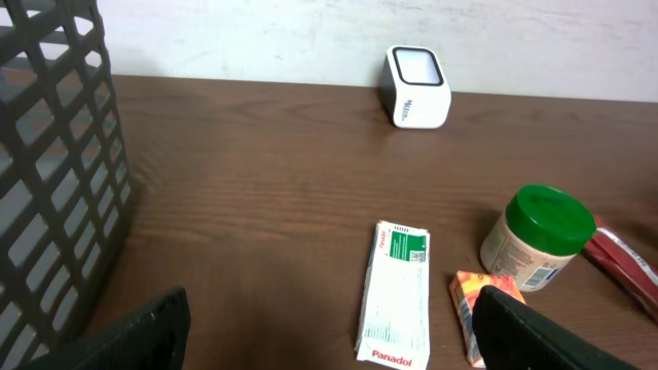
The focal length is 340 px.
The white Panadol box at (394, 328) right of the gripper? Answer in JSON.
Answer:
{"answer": true}
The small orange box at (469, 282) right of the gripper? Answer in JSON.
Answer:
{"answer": true}
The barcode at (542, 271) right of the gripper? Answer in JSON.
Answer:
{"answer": true}
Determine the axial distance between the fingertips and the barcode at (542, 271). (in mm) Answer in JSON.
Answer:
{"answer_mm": 156}
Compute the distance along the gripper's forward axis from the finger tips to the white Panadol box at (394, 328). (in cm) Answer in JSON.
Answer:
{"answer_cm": 11.0}
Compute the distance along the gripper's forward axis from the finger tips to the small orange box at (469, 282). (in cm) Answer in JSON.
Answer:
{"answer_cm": 15.1}
